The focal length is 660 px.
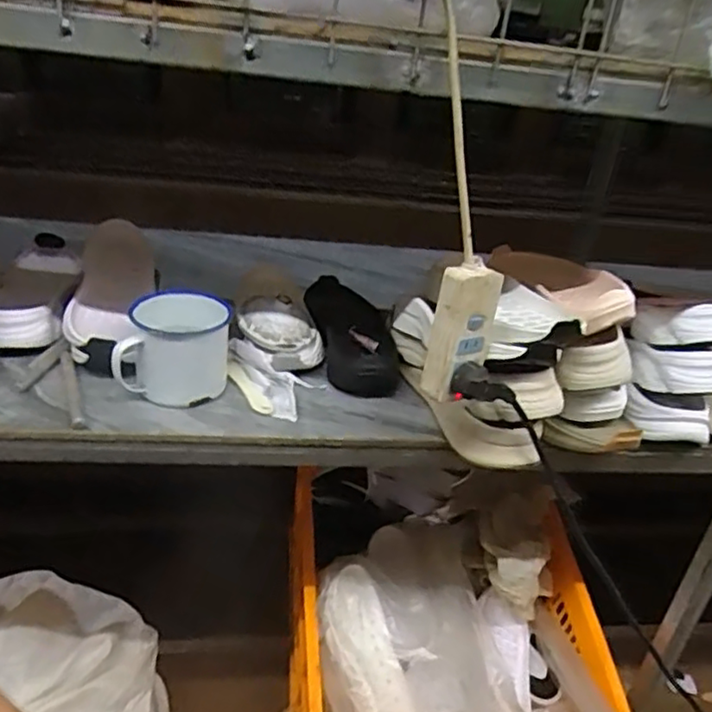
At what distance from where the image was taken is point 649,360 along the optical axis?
2.485ft

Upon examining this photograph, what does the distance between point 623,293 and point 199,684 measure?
1222mm

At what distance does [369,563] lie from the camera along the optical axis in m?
1.071

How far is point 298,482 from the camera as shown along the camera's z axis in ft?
4.133

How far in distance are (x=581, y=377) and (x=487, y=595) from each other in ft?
1.903

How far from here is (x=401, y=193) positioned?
2.184 meters

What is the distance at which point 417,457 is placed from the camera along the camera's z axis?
0.732 metres

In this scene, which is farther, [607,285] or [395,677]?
[395,677]

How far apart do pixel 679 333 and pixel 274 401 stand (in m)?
0.459

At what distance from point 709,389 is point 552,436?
0.185 m

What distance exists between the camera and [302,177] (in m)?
2.227

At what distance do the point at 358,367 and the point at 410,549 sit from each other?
0.516 m

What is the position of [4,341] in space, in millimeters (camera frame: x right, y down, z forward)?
(-410, -17, 770)

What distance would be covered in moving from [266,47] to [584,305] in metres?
0.410

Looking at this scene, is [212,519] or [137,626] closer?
[137,626]

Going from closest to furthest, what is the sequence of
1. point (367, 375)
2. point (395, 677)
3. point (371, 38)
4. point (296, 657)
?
point (371, 38) → point (367, 375) → point (395, 677) → point (296, 657)

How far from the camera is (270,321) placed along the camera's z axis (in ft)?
2.683

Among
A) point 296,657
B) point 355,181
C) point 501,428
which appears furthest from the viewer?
point 355,181

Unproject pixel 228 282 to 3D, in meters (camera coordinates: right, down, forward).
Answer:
(-0.205, -0.119, 1.060)

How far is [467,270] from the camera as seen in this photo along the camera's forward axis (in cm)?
58.6

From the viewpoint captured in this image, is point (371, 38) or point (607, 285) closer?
point (371, 38)

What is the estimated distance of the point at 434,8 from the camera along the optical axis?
0.540 metres

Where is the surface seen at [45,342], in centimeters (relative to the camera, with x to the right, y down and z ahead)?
(-36.9, -1.6, 78.3)
